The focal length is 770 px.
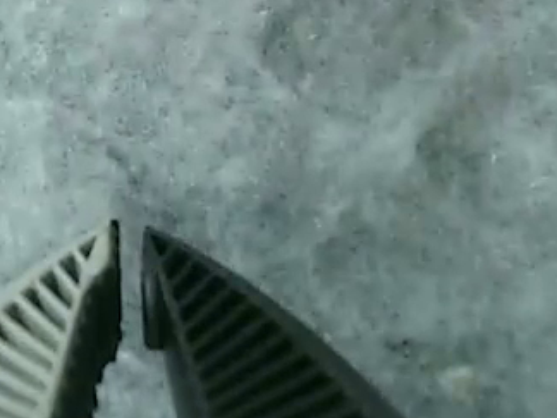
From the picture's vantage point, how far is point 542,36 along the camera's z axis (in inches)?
6.20

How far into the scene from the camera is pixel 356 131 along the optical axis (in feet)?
0.50

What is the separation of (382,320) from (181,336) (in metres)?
0.05

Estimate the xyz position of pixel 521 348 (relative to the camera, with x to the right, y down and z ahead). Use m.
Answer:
(0.044, 0.025, 0.149)

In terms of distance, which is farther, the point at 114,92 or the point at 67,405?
the point at 114,92

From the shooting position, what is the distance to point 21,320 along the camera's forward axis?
0.11 meters

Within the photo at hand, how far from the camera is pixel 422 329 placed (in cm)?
14.8

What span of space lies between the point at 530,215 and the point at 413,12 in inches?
1.79

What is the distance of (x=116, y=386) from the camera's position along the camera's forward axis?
0.14 meters

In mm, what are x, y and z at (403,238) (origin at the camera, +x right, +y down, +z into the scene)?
(23, 5, 150)

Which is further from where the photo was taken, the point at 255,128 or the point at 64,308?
the point at 255,128

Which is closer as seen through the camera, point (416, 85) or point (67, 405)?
point (67, 405)

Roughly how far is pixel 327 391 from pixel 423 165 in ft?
0.22

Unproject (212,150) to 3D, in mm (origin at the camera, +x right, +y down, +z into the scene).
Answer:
(-13, -11, 150)

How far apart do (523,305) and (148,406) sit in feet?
0.23

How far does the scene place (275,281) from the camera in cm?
14.8

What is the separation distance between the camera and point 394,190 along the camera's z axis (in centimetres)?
15.1

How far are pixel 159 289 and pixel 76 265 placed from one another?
0.01 meters

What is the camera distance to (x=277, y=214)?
0.15m

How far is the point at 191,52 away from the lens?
0.500ft
